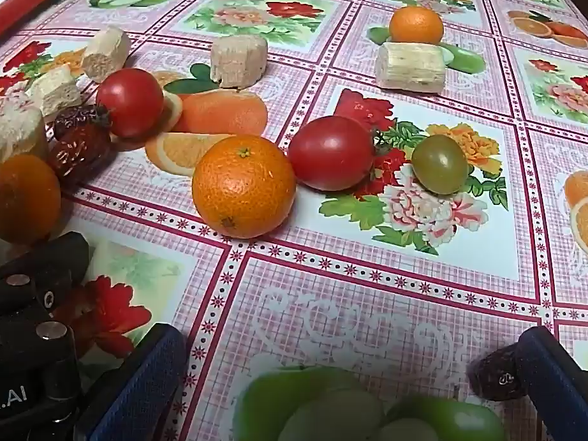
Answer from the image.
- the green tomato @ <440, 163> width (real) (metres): 0.023
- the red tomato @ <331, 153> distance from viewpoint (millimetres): 145
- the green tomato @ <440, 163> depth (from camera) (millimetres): 157
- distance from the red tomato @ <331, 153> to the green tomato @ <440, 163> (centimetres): 4.6
